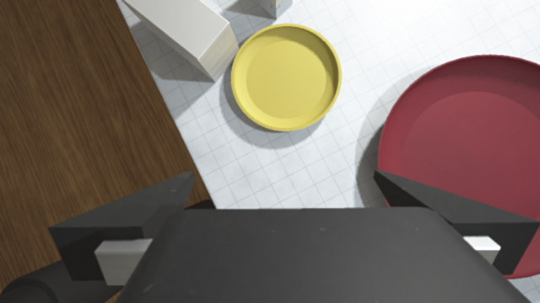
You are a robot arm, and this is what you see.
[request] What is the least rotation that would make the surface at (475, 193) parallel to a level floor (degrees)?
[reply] 0°.
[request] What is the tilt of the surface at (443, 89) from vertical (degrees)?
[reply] 70°.
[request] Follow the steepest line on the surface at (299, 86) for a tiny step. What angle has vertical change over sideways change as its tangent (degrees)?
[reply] 0°.
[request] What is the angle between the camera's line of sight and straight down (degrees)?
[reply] 5°.
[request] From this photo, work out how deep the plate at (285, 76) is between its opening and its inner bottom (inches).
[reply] 0.4 in.
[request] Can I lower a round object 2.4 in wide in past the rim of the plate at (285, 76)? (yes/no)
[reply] Yes.
